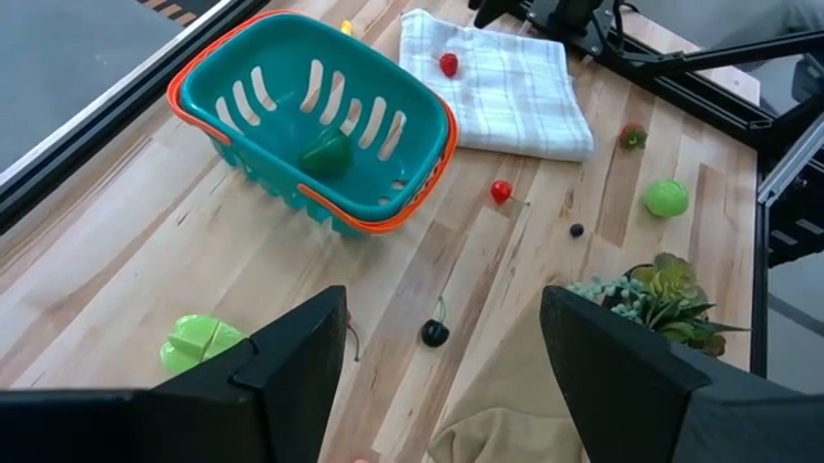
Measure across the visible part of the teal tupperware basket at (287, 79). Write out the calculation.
Real size ~ 22.8 cm
Opposite edges: (214, 44), (419, 189)
Apparent size = sqrt((419 - 214)**2 + (189 - 44)**2) = 251 px
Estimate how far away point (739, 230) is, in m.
0.573
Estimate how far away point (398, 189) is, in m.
0.463
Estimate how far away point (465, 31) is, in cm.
57.4
